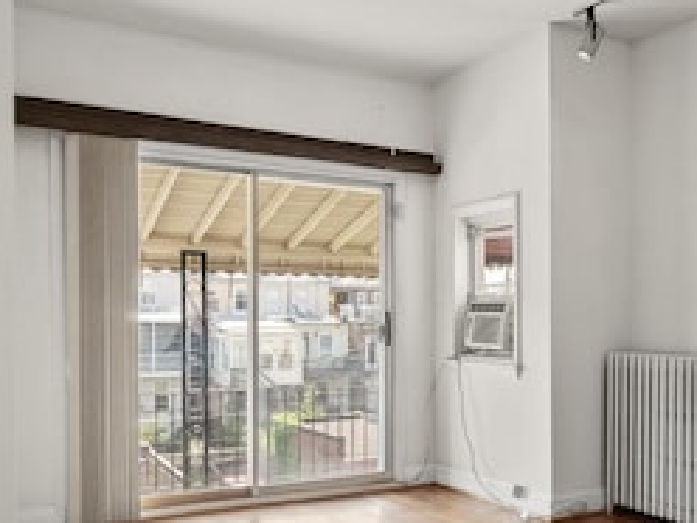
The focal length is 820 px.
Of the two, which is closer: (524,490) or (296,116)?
(524,490)

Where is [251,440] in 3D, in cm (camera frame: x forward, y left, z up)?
(564, 58, -118)

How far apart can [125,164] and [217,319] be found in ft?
3.61

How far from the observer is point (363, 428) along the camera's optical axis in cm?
596

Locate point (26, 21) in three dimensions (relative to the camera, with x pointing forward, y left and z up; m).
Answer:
(5.22, 1.66, 1.29)

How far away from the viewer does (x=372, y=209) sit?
6.07 metres

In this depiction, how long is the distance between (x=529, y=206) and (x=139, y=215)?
231 cm

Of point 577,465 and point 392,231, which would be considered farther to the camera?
point 392,231

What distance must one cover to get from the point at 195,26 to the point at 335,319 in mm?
2023

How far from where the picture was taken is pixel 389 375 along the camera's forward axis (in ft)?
19.4

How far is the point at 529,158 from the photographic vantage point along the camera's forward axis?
4926 mm

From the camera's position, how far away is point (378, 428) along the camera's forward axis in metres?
5.95

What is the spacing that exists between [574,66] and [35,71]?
302 cm

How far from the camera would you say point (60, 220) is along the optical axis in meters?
5.28

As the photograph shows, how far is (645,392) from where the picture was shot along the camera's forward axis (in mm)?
4445

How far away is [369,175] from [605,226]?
5.92ft

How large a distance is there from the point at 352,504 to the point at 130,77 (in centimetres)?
291

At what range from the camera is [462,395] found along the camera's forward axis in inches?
220

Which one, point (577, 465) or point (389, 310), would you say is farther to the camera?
point (389, 310)

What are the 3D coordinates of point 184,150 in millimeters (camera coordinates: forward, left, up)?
(5561, 933, 665)

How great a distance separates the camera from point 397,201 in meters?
6.01
